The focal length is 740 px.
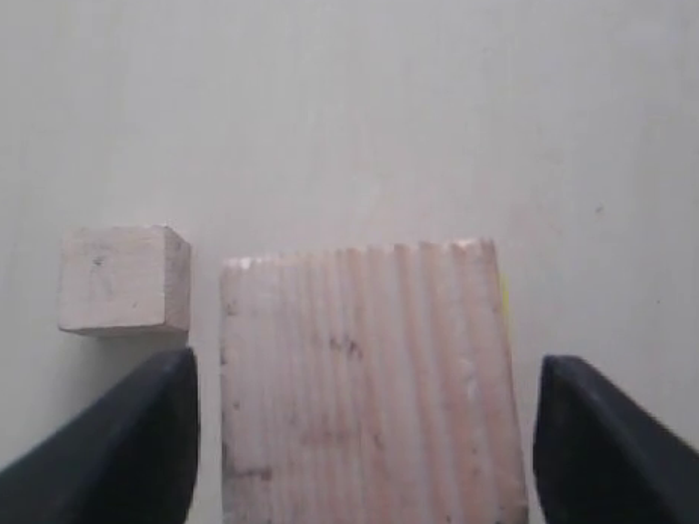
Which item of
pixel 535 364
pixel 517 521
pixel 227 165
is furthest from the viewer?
pixel 227 165

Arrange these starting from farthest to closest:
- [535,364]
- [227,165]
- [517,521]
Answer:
[227,165] > [535,364] > [517,521]

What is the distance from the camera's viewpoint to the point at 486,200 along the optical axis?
32.5cm

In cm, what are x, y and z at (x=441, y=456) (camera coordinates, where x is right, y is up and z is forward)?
(1.5, -3.1, 12.2)

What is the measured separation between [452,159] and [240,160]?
9.5 centimetres

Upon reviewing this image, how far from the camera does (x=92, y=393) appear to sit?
319 mm

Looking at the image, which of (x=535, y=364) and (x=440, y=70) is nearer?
(x=535, y=364)

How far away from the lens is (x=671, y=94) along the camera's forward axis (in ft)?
1.078

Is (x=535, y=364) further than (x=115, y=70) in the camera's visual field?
No

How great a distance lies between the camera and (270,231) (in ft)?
1.075

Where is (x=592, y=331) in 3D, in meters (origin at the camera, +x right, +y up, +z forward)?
(0.101, -0.029, 0.312)

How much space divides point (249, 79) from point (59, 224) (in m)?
0.107

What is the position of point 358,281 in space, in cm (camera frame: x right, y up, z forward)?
(0.2, -0.3, 12.8)

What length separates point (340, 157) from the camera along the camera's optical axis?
1.090 feet

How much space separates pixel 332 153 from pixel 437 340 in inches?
8.57

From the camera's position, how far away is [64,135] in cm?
34.2

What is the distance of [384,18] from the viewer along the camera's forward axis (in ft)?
1.127

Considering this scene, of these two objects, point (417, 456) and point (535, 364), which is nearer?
point (417, 456)

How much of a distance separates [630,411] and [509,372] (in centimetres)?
2.8

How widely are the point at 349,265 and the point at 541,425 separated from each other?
40 millimetres

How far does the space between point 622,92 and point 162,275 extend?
0.215 m

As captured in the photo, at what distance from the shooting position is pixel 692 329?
0.309 meters

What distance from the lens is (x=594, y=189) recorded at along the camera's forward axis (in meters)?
0.323
